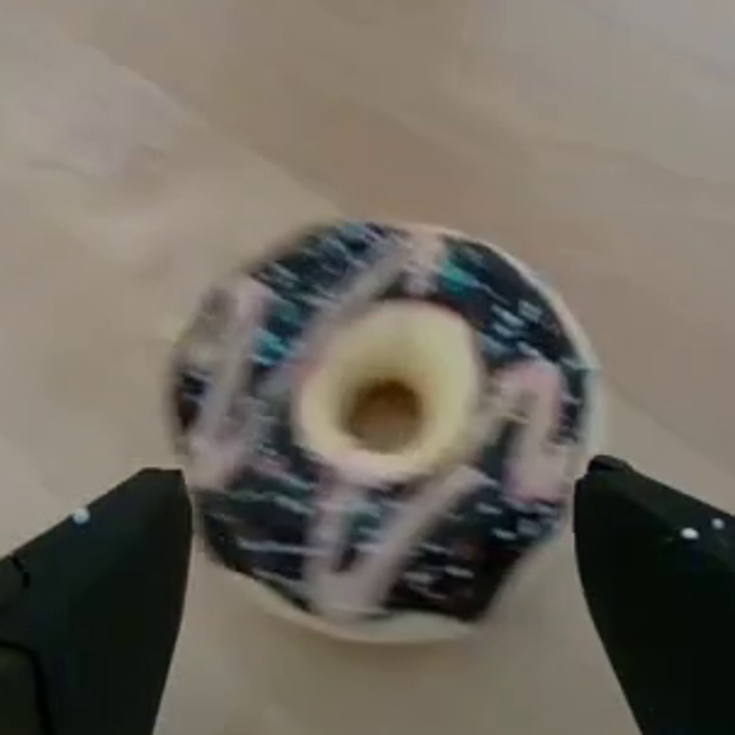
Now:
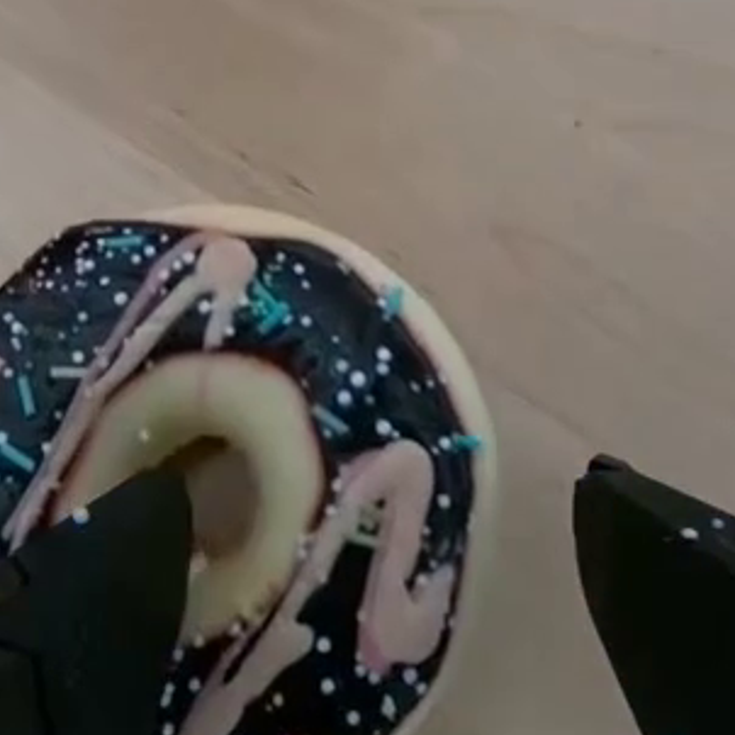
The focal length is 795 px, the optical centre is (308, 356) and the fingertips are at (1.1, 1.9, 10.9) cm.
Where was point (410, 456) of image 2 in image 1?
[546, 367]
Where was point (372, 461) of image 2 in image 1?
[521, 367]
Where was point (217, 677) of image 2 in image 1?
[410, 501]
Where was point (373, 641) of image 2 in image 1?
[518, 481]
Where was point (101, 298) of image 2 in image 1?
[342, 260]
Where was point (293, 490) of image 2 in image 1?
[463, 388]
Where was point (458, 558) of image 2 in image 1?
[578, 438]
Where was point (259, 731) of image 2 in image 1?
[436, 537]
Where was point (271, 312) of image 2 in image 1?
[453, 278]
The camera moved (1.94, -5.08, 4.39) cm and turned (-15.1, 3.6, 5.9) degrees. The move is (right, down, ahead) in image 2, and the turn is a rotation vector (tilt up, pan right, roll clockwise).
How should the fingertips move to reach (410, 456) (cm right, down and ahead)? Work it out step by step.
In image 1: (546, 367)
Lens distortion: small
Without the rotation = (546, 367) rotated by (15.1, -3.6, -5.9) degrees = (489, 132)
Shift in y = 132 - 456 = -324 px
Pixels from centre = 132 - 356 = -224 px
Depth = (focal length × move down - pixels from centre × move ahead) / shift = (795 × (-5.08) - (-224) × 4.39) / (-324) = (-4038.6 - (-983.36)) / (-324) = -3055.24 / (-324) = 9.4 cm
Right of the camera = (x - centre x) × depth / focal length = (410 - 308) × 9.4 / 795 = 1.2 cm
Down from the camera = (y - centre y) × depth / focal length = (456 - 356) × 9.4 / 795 = 1.2 cm
From the fingertips = (right, down, depth) - fingertips = (1.2, 1.2, 9.4) - (1.1, 1.9, 10.9) = (0.1, -0.7, -1.5) cm
Between the fingers? maybe
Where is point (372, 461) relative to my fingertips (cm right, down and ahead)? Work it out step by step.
In image 1: (521, 367)
Lens distortion: small
Without the rotation = (521, 367) rotated by (15.1, -3.6, -5.9) degrees = (464, 135)
Shift in y = 135 - 461 = -326 px
Pixels from centre = 135 - 356 = -221 px
Depth = (focal length × move down - pixels from centre × move ahead) / shift = (795 × (-5.08) - (-221) × 4.39) / (-326) = (-4038.6 - (-970.19)) / (-326) = -3068.41 / (-326) = 9.4 cm
Right of the camera = (x - centre x) × depth / focal length = (372 - 308) × 9.4 / 795 = 0.8 cm
Down from the camera = (y - centre y) × depth / focal length = (461 - 356) × 9.4 / 795 = 1.2 cm
From the fingertips = (right, down, depth) - fingertips = (0.8, 1.2, 9.4) - (1.1, 1.9, 10.9) = (-0.3, -0.7, -1.5) cm
Between the fingers? maybe
